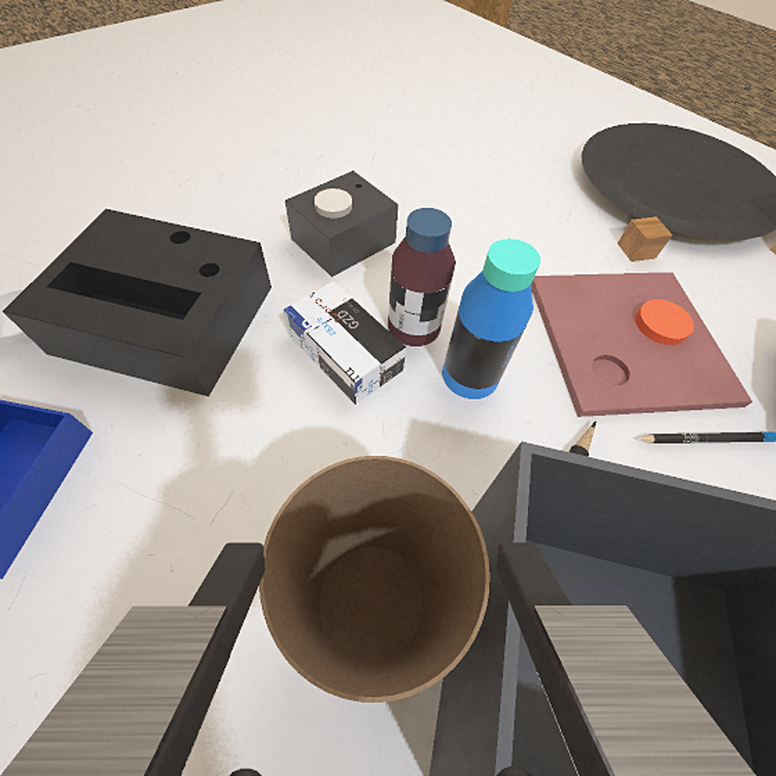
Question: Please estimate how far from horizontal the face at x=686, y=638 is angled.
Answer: ~0 deg

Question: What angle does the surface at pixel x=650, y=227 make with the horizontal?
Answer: ~0 deg

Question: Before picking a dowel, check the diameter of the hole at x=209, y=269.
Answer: ~1.5 cm

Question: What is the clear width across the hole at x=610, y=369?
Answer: ~3.0 cm

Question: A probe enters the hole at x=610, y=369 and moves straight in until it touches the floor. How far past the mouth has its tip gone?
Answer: ~0.6 cm

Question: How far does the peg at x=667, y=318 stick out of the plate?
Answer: ~0.9 cm

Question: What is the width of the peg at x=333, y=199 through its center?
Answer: ~3.3 cm

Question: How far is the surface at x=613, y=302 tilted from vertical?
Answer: ~90 deg

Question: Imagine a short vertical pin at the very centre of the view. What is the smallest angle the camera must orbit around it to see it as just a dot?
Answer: ~32 deg

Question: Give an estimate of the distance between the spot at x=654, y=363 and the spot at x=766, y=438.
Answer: ~9.2 cm

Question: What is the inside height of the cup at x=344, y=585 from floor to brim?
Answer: ~11.8 cm

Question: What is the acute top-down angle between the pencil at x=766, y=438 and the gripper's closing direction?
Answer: ~2 deg

